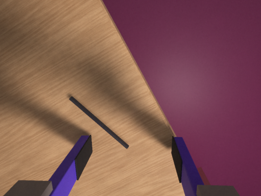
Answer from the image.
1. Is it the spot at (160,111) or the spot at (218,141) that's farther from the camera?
the spot at (218,141)
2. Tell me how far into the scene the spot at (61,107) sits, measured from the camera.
5.5 inches
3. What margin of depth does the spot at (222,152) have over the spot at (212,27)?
8.6 inches
